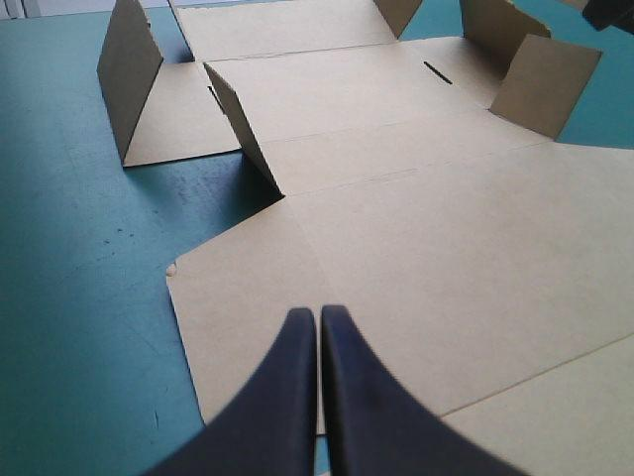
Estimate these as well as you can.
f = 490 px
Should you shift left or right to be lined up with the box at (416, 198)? Going by the photo, right.
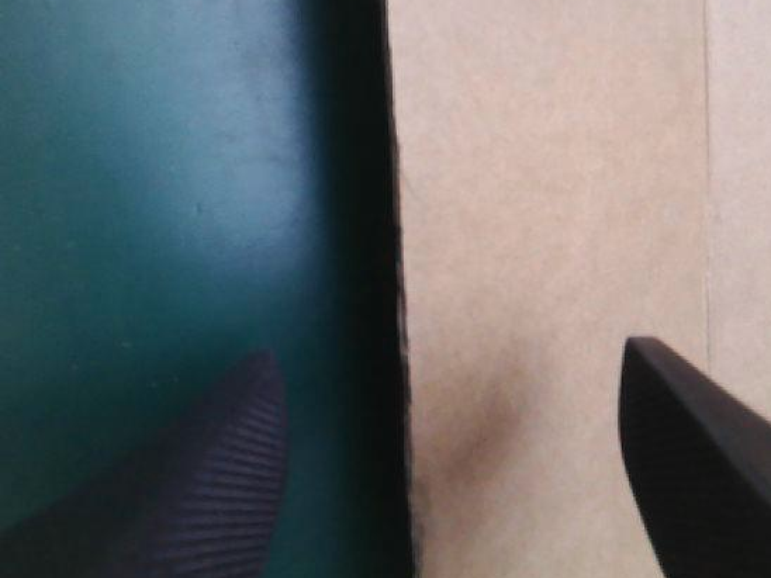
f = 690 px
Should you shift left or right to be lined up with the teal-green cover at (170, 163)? Going by the photo, left.
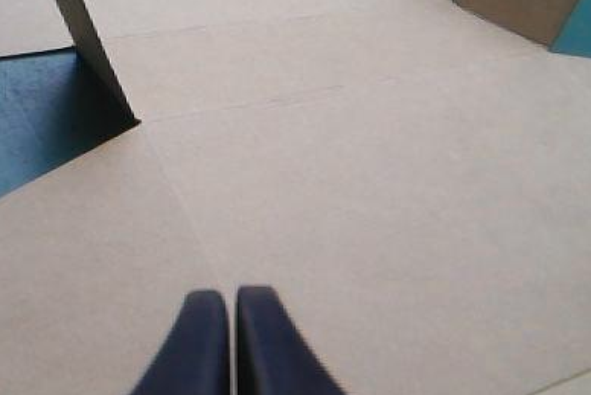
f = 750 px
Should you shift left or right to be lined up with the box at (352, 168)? Going by the photo, right.
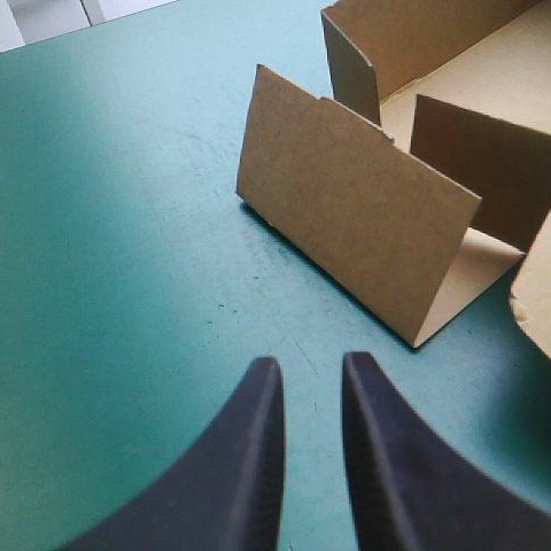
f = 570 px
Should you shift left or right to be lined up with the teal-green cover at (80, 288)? Going by the photo, left.
